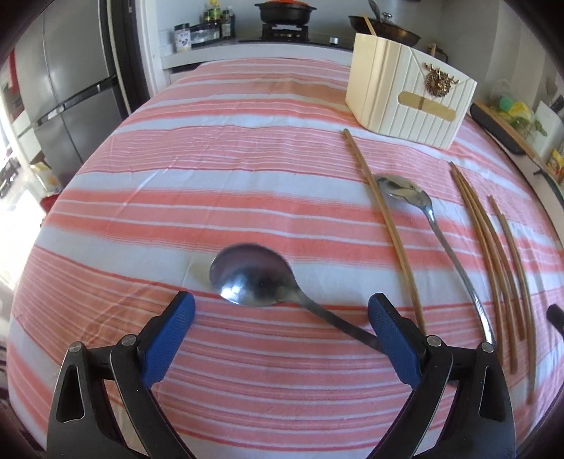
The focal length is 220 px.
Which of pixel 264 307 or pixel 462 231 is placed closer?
pixel 264 307

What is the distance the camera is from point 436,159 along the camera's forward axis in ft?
0.709

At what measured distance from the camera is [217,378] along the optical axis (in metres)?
0.088

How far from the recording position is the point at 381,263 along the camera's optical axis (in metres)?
0.130

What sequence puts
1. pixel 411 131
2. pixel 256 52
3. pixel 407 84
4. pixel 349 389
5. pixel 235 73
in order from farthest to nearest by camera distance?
1. pixel 256 52
2. pixel 235 73
3. pixel 411 131
4. pixel 407 84
5. pixel 349 389

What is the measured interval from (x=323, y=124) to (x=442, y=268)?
0.199 meters

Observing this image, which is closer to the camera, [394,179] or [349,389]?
[349,389]

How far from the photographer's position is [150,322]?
3.01 inches

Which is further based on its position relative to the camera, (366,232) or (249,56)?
(249,56)

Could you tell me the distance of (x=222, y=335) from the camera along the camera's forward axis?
102mm

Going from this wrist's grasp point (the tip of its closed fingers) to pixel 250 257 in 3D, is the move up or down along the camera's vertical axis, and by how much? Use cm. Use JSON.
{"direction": "up", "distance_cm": 2.2}

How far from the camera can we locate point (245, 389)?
0.086 m

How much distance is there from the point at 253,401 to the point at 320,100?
1.157 feet

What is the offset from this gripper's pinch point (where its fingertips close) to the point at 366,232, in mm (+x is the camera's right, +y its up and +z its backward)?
(60, 35, -13)

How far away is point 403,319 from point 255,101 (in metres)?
0.304

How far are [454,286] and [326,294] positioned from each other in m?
0.102

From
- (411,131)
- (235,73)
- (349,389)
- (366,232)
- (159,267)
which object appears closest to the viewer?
(349,389)

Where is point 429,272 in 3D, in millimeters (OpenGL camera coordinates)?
(105, -27, -126)

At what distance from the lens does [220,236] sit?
13.8cm

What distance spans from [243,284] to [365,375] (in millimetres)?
81

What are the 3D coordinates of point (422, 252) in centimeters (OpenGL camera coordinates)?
(10.4, -1.4, -13.6)

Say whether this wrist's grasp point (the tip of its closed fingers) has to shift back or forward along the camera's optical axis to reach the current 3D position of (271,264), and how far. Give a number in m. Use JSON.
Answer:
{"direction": "back", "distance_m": 0.019}

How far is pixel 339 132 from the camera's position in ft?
0.734

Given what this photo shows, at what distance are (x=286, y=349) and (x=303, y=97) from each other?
319 millimetres

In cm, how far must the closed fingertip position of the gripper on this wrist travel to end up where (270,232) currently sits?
3.8

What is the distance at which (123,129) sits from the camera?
0.240 meters

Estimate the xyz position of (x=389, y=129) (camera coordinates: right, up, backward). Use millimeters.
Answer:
(137, 130, -226)
